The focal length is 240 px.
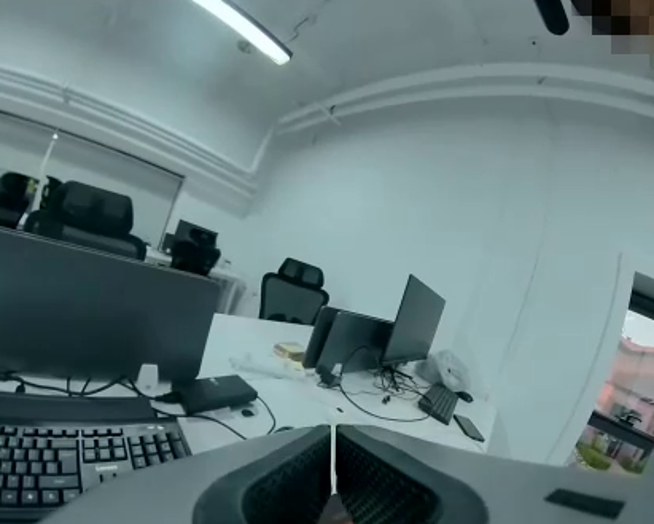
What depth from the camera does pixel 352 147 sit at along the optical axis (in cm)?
260.9

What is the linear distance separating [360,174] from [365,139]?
1.532ft

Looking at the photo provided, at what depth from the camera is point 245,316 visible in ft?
9.741

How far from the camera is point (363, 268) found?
2.044 m

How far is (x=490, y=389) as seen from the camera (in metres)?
1.131

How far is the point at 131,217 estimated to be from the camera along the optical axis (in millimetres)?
853

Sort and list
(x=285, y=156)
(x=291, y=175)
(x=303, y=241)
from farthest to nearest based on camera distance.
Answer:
(x=285, y=156) > (x=291, y=175) > (x=303, y=241)

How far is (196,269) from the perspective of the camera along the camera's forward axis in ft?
8.046

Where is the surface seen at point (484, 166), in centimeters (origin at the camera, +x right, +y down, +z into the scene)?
(116.3, -75.8, 160.9)

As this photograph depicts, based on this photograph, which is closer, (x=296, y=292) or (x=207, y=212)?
(x=296, y=292)

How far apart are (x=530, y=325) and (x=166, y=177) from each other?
157.40 inches

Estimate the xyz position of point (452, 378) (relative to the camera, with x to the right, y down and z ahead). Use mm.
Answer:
(677, 599, 1088)

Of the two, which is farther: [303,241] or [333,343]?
[303,241]

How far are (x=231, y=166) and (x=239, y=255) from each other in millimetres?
1249

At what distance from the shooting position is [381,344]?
101.7 centimetres

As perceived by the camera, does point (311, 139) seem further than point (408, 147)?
Yes

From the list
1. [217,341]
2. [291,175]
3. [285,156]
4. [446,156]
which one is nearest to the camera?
[217,341]

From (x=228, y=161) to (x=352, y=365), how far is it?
2.714 m

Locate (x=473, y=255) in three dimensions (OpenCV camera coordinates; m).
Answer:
(0.982, -0.071, 1.486)

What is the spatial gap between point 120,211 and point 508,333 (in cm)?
207.0

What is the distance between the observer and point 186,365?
45.2 cm

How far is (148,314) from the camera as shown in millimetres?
388

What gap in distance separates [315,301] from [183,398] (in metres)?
1.430
